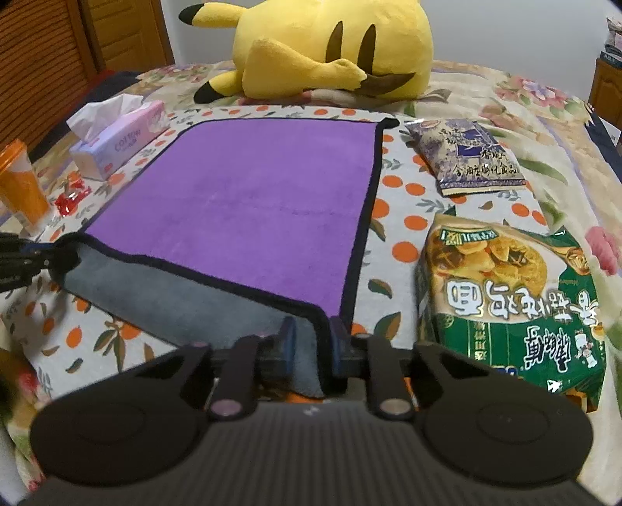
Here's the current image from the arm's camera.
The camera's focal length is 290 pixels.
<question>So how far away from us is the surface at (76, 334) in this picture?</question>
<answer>18cm</answer>
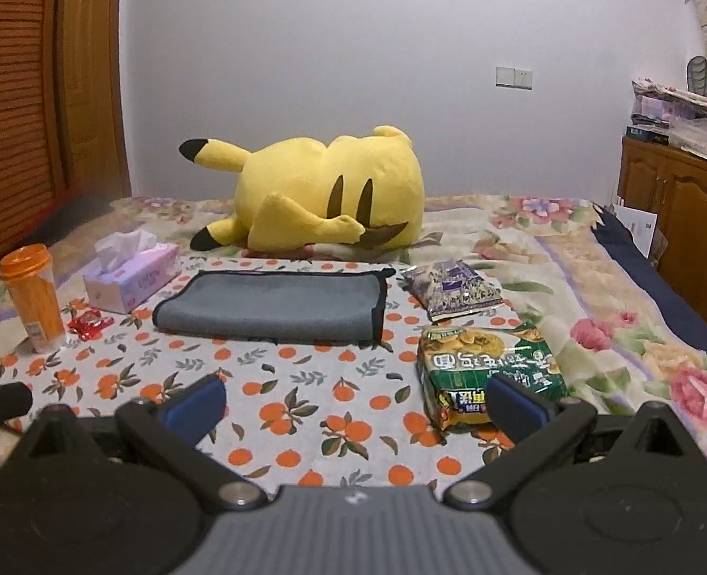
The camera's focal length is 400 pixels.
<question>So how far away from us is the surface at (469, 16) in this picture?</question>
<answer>138cm</answer>
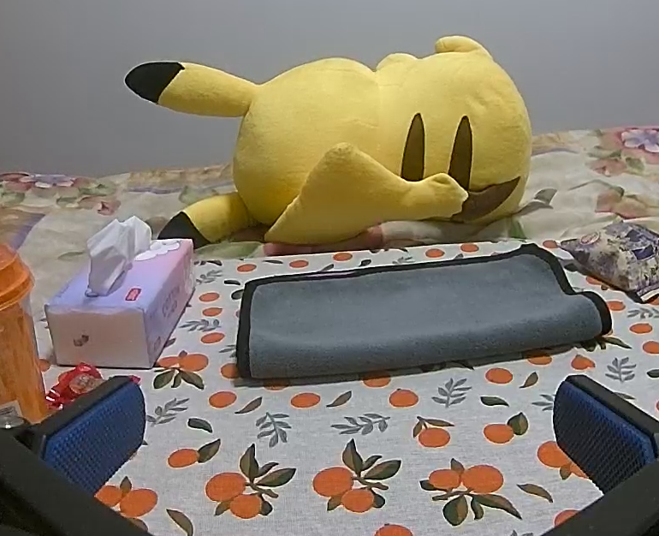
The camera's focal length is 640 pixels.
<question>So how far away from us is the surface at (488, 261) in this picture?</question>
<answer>64cm</answer>
